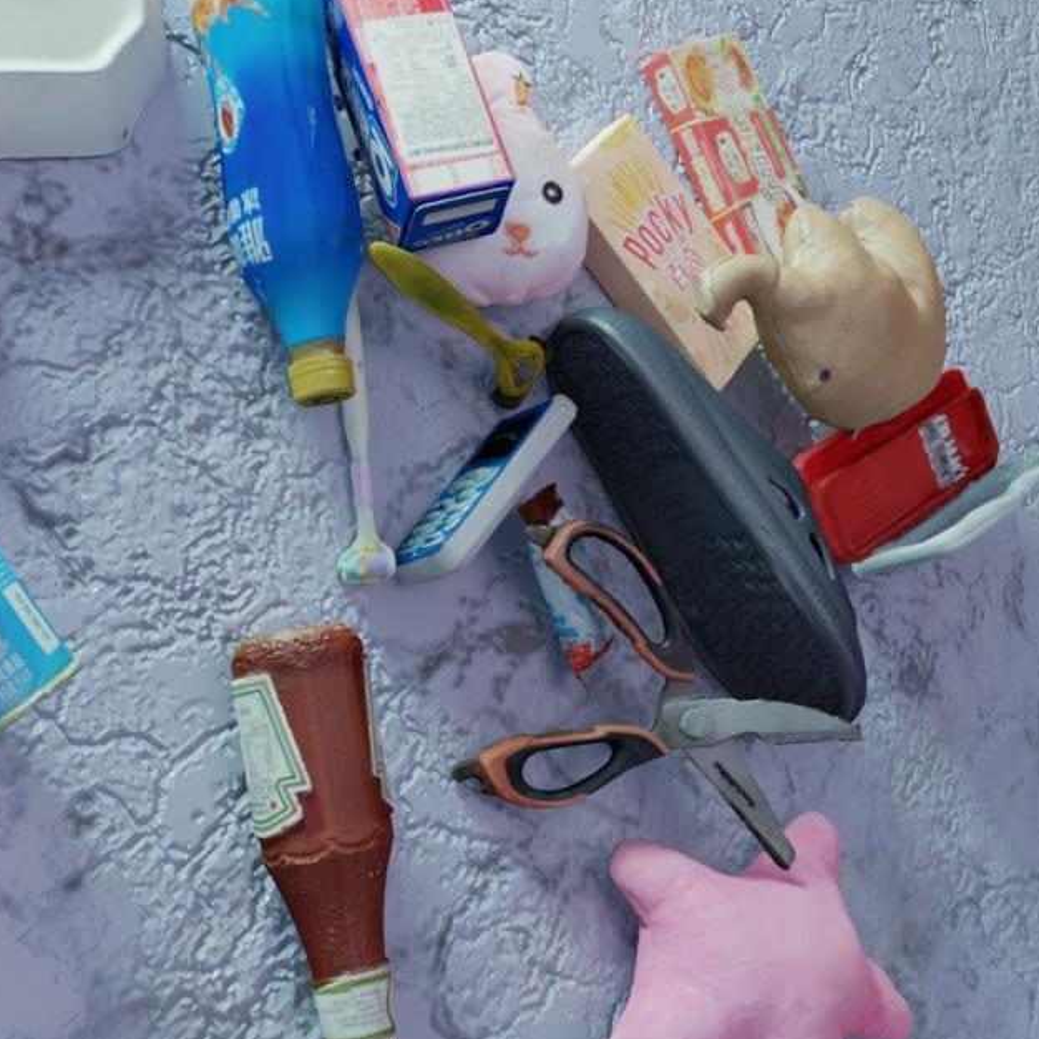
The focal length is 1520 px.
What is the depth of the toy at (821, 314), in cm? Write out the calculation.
Edge pixels: (791, 212), (920, 401)
Physical size parallel to the image plane ~ 13.7 cm
Apparent size = sqrt((920 - 791)**2 + (401 - 212)**2) = 229 px
Distance from the camera = focal length * physical size / apparent size = 1520 * 13.7 / 229 = 90.9 cm
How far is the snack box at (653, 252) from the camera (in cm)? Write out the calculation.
Edge pixels: (579, 151), (741, 364)
Physical size parallel to the image plane ~ 15.9 cm
Apparent size = sqrt((741 - 579)**2 + (364 - 151)**2) = 268 px
Distance from the camera = focal length * physical size / apparent size = 1520 * 15.9 / 268 = 90.2 cm
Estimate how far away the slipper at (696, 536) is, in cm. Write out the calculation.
Edge pixels: (607, 307), (843, 720)
Physical size parallel to the image plane ~ 25.7 cm
Apparent size = sqrt((843 - 607)**2 + (720 - 307)**2) = 476 px
Distance from the camera = focal length * physical size / apparent size = 1520 * 25.7 / 476 = 82.1 cm
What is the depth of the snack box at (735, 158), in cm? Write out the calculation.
Edge pixels: (684, 44), (779, 254)
Physical size parallel to the image plane ~ 14.7 cm
Apparent size = sqrt((779 - 684)**2 + (254 - 44)**2) = 230 px
Distance from the camera = focal length * physical size / apparent size = 1520 * 14.7 / 230 = 97.1 cm
